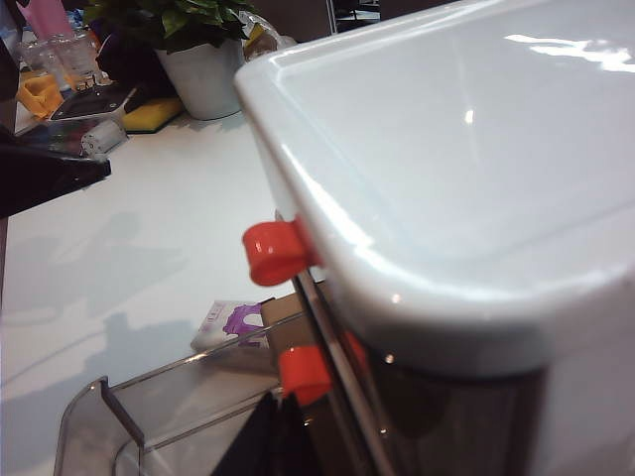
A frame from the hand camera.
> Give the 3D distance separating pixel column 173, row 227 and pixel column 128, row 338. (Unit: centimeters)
17.9 cm
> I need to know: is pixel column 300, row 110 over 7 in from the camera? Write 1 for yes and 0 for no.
0
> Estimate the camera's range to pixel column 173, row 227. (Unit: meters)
0.560 m
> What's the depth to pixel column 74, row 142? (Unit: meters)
0.794 m
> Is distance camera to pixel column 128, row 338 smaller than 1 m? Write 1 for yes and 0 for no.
1
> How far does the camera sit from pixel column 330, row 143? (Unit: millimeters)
97 mm
